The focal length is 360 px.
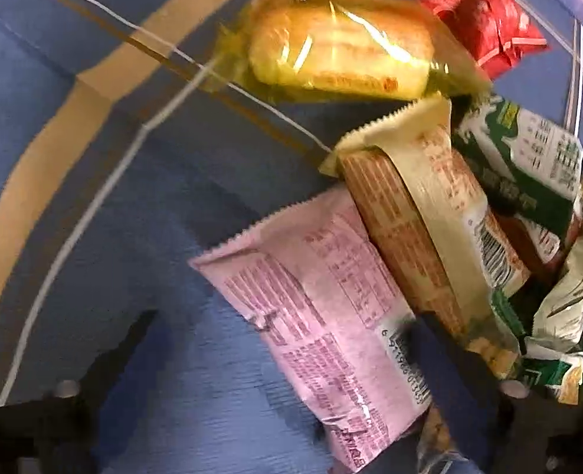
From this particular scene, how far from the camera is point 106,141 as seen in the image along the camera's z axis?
0.440 feet

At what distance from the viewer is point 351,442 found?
0.11 m

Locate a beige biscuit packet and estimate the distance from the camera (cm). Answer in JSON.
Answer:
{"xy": [431, 215], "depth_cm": 11.9}

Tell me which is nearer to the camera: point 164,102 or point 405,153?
point 405,153

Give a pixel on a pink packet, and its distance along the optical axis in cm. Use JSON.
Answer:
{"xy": [324, 316], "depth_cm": 10.6}

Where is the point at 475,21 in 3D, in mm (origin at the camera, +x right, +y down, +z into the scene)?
(87, -99, 131)

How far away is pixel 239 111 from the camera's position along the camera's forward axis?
14.6 centimetres

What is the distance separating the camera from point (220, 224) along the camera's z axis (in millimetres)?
139

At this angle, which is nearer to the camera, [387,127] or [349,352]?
[349,352]

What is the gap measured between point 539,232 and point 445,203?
0.07 meters

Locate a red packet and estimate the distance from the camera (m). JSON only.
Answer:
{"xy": [484, 20], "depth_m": 0.129}

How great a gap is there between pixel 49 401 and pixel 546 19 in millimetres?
376

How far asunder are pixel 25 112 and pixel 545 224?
0.24m

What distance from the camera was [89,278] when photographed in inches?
4.97

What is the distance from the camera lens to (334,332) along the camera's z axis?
0.346ft

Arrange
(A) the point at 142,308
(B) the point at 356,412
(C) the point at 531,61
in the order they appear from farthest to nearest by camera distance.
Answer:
(C) the point at 531,61
(A) the point at 142,308
(B) the point at 356,412

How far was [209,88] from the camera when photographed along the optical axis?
145mm

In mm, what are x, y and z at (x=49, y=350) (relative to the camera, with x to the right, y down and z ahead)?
(-98, 48, 119)

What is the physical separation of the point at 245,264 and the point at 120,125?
8.5cm

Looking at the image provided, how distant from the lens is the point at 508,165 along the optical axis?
127 millimetres

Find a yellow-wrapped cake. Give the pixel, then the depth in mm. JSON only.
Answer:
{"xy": [342, 50], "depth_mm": 114}
